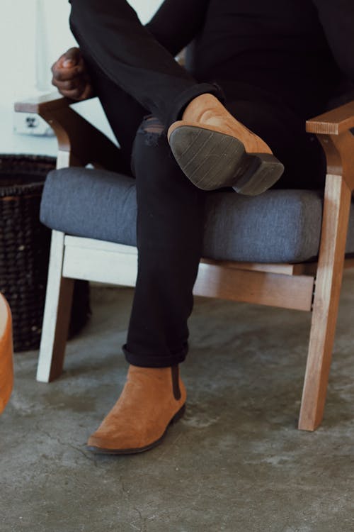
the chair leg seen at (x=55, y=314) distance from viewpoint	268.3 cm
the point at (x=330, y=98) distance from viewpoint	269.0 cm
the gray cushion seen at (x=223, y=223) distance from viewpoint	238.7 cm
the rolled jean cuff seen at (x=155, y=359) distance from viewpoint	237.2 cm
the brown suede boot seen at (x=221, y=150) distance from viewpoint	211.1 cm
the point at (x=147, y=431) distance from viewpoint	233.9 cm
